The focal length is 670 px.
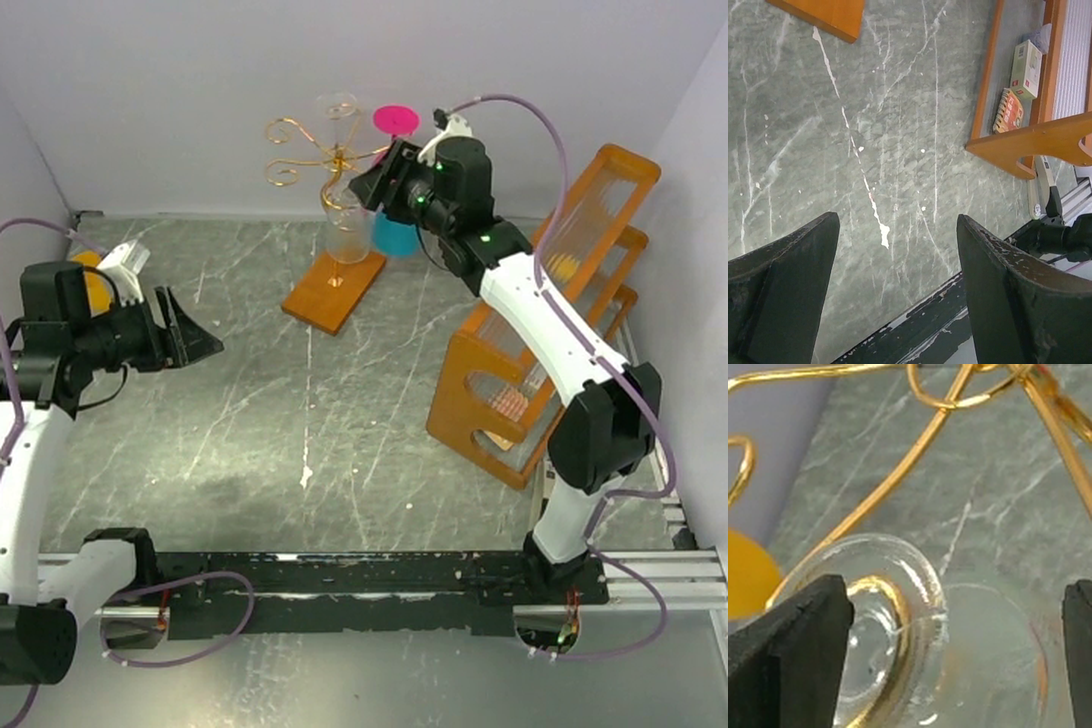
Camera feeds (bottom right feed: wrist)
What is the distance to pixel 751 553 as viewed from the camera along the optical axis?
23.96 inches

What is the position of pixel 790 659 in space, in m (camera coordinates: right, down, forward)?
(-0.018, 0.017, 0.104)

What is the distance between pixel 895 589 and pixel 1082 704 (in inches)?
1.88

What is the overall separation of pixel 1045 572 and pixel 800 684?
44.5 cm

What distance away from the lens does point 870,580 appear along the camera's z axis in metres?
0.16

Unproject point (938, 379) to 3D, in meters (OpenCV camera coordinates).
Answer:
(0.031, -0.177, 0.709)

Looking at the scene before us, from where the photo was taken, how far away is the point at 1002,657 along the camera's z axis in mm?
164

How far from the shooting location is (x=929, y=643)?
14.2cm

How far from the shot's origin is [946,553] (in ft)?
2.02

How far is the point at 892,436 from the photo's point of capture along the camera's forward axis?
28.60 inches

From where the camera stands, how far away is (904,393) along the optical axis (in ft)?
2.42

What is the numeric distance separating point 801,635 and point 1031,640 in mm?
74

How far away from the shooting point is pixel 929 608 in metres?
0.14

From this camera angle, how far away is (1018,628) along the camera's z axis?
16.7cm

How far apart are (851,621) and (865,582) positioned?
10 millimetres

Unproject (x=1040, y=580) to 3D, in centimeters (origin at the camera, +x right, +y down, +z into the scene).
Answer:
(10.6, 2.8, 53.9)
